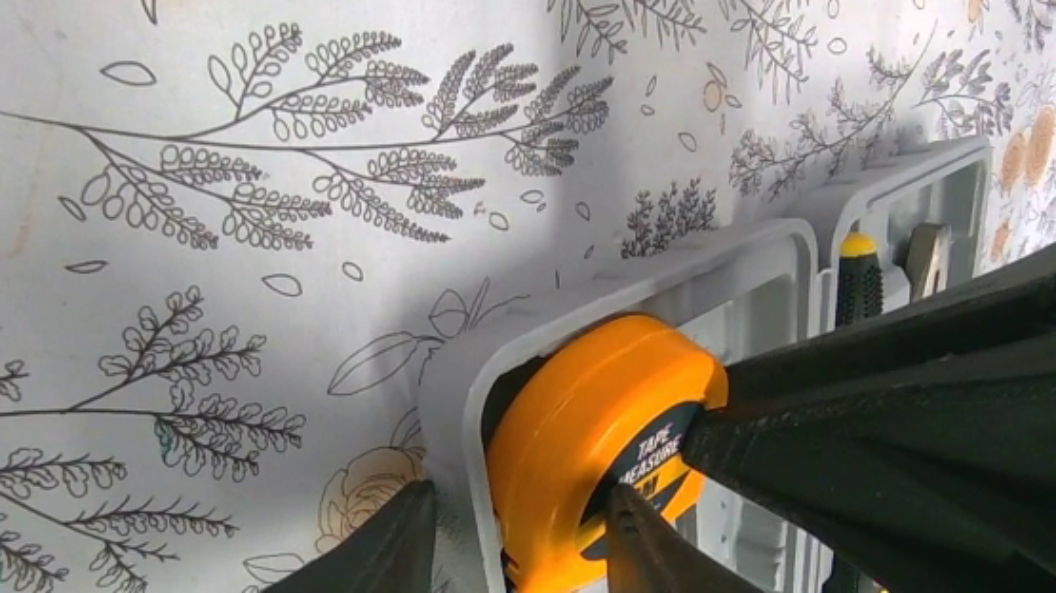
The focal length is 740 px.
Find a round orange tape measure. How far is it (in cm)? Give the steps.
Pixel: (600, 419)
Edges: (501, 524), (715, 359)
Apparent size = √((715 - 501)² + (524 - 359)²) = 270 px
Physical size ≈ 5.4 cm
Depth = focal length × physical size / apparent size = 740 × 5.4 / 270 = 14.8 cm
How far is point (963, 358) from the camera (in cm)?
12.6
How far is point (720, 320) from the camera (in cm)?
20.7
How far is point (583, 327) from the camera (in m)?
0.146
